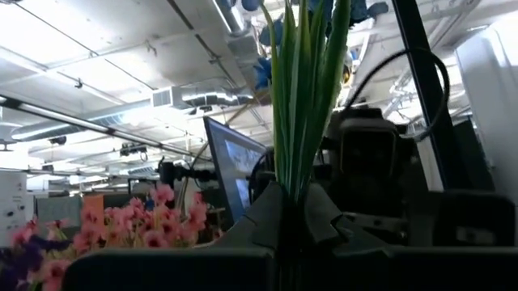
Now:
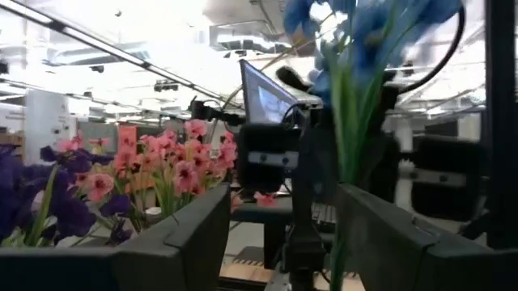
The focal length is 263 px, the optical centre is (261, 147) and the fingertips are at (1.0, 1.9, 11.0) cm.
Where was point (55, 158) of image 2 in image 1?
[1, 255]
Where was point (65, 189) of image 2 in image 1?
[15, 287]
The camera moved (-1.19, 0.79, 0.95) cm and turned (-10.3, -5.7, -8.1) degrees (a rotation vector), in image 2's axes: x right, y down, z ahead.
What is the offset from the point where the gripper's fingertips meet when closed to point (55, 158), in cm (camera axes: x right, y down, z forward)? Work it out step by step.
In image 1: (1, 255)
Lens distortion: small
Without the rotation = (1, 255) rotated by (10.3, 5.7, 8.1) degrees = (49, 166)
Parallax in y = 166 - 158 = 8 px, too small to triangulate
Estimated depth ≈ 19.2 cm
Right of the camera ≈ -15.3 cm
Down from the camera ≈ 0.8 cm
Offset = (right, down, depth) - fingertips = (-15.3, 0.8, 19.2) - (1.0, 1.9, 11.0) = (-16.3, -1.1, 8.2) cm
Between the fingers? no
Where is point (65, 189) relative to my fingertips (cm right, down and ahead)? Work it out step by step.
In image 1: (15, 287)
Lens distortion: small
Without the rotation = (15, 287) rotated by (10.3, 5.7, 8.1) degrees = (61, 194)
Parallax in y = 194 - 189 = 5 px, too small to triangulate
Estimated depth ≈ 20.1 cm
Right of the camera = (x - centre x) · depth / focal length = (65 - 261) · 20.1 / 263 = -15.0 cm
Down from the camera = (y - centre y) · depth / focal length = (189 - 147) · 20.1 / 263 = 3.2 cm
Offset = (right, down, depth) - fingertips = (-15.0, 3.2, 20.1) - (1.0, 1.9, 11.0) = (-16.0, 1.3, 9.1) cm
Between the fingers? no
